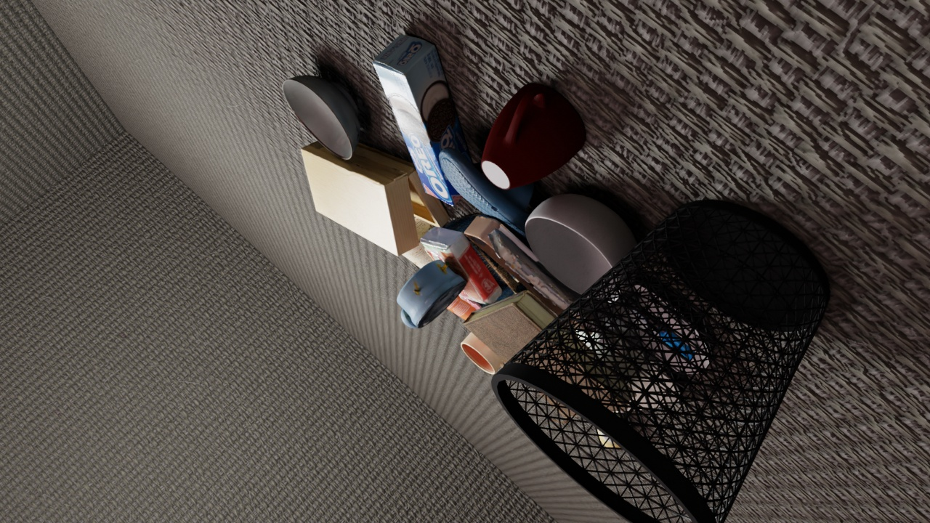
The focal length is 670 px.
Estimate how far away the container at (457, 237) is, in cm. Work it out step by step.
Edge pixels: (420, 241), (527, 287)
Real span ≈ 17.4 cm
Apparent span = √((527 − 420)² + (287 − 241)²) = 116 px
Distance from the camera = focal length × real span / apparent span = 670 × 17.4 / 116 = 100.5 cm
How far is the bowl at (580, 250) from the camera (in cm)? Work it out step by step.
Edge pixels: (546, 200), (608, 271)
Real span ≈ 10.5 cm
Apparent span = √((608 − 546)² + (271 − 200)²) = 94 px
Distance from the camera = focal length × real span / apparent span = 670 × 10.5 / 94 = 74.8 cm
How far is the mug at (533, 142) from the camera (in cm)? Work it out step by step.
Edge pixels: (489, 180), (568, 101)
Real span ≈ 11.0 cm
Apparent span = √((568 − 489)² + (180 − 101)²) = 112 px
Distance from the camera = focal length × real span / apparent span = 670 × 11.0 / 112 = 65.8 cm
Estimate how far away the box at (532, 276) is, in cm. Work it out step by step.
Edge pixels: (468, 224), (564, 311)
Real span ≈ 16.1 cm
Apparent span = √((564 − 468)² + (311 − 224)²) = 130 px
Distance from the camera = focal length × real span / apparent span = 670 × 16.1 / 130 = 83.0 cm
